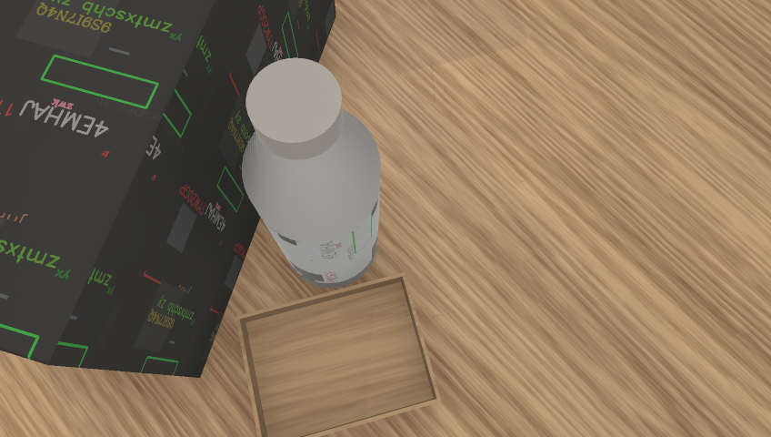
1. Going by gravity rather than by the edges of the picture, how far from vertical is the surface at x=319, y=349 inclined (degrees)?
90
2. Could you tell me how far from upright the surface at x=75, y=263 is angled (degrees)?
90
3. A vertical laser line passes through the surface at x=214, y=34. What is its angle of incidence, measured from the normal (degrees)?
90
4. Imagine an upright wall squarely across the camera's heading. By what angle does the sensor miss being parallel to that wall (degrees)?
72
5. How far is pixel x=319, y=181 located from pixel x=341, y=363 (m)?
0.15
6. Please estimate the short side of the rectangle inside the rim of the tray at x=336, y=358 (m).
0.07
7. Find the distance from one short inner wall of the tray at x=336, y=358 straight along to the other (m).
0.09
